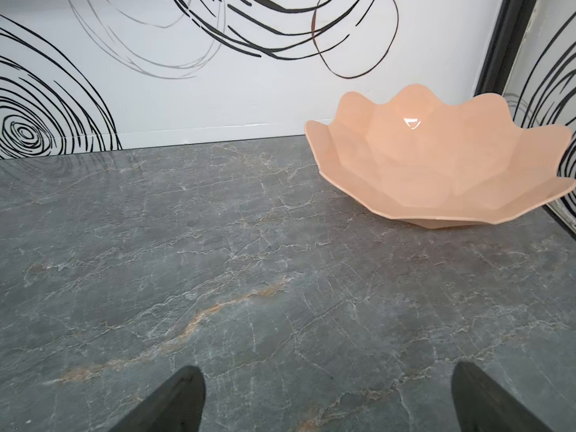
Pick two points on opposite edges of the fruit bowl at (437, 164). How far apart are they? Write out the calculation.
Actual size ≈ 23.0 cm
Edges: (317, 163), (567, 146)
Apparent size = √((567 − 317)² + (163 − 146)²) = 251 px
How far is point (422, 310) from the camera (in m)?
0.207
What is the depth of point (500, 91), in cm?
41.5
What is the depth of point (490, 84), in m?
0.410
